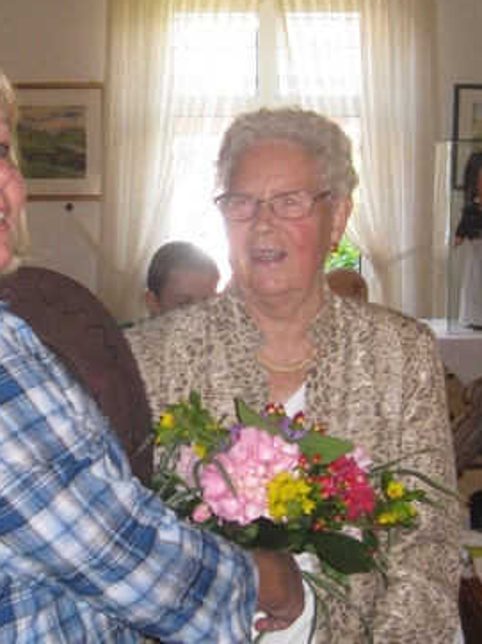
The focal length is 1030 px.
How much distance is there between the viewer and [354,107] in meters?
6.86

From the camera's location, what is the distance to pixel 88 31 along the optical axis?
22.2 ft

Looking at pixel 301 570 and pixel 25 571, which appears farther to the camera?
pixel 301 570

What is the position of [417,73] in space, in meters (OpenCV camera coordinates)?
(1.12, -1.59, 6.75)

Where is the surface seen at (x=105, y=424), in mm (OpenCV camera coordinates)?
(-137, 104, 1036)

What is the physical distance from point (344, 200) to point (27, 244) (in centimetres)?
71

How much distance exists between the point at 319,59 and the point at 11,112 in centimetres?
589

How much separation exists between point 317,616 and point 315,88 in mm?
5639

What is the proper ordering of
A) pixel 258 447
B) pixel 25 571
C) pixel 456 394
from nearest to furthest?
pixel 25 571, pixel 258 447, pixel 456 394

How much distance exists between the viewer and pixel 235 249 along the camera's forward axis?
172cm

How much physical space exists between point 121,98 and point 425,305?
93.9 inches

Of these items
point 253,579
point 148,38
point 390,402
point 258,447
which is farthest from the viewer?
point 148,38

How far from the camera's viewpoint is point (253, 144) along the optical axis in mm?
1718

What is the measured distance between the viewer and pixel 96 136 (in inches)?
266

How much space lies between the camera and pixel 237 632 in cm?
106

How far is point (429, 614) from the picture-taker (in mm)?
1609

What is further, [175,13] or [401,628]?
[175,13]

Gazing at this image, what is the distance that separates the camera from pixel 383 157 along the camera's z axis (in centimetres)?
675

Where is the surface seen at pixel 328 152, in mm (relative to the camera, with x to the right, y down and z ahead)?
(143, -283, 1739)

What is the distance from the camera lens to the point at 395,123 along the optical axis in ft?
22.1

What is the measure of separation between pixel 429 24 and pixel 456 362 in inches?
102

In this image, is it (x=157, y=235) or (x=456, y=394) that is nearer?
(x=456, y=394)

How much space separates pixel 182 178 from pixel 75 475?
595cm
